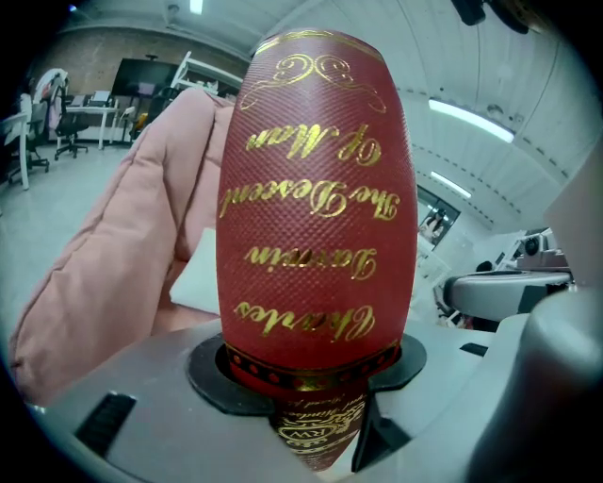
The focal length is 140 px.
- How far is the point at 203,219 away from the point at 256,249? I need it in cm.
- Around 38.5 cm.
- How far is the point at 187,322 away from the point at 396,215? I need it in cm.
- Around 34.0 cm.
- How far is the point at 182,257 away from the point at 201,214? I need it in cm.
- Around 12.0 cm.
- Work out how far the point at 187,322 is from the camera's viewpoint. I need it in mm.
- Around 203 mm.
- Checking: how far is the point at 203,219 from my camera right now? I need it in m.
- Around 0.333 m.
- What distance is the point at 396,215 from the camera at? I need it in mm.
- Around 49 mm.
